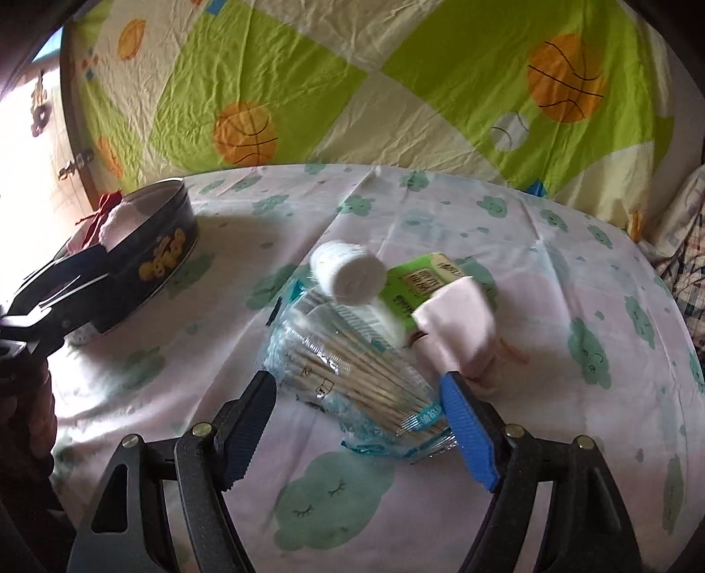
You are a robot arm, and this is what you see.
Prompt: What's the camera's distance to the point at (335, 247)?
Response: 15.8 cm

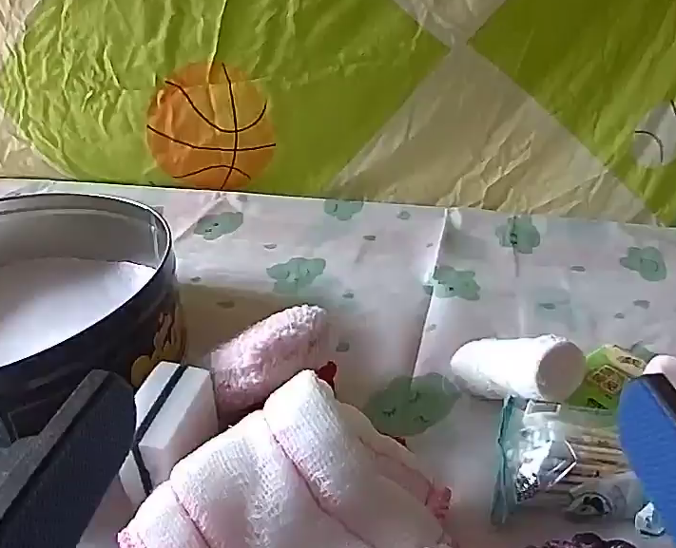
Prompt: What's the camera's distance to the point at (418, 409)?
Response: 31.5 cm

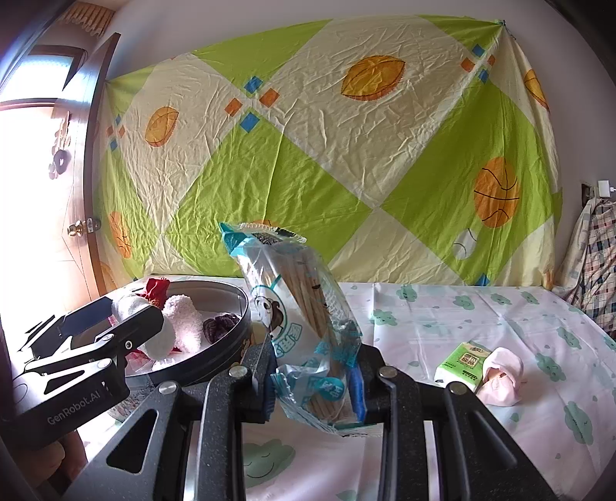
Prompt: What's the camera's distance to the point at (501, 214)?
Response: 39.3 cm

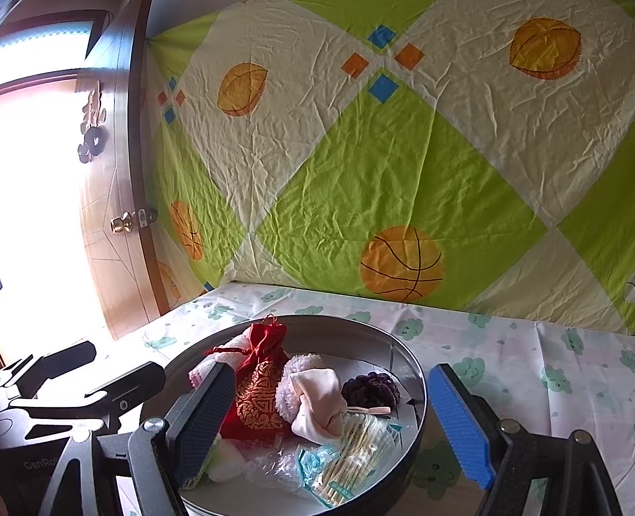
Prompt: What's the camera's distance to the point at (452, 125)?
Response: 34.7 cm

